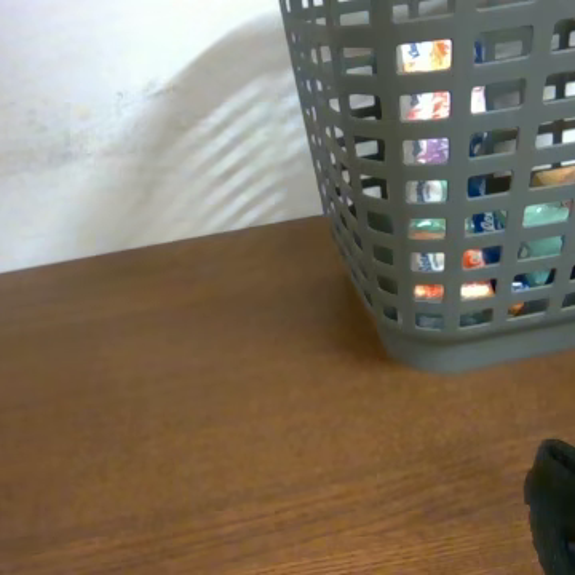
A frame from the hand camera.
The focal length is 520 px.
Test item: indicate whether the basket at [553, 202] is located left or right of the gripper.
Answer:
right
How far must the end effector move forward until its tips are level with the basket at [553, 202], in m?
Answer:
0.202 metres
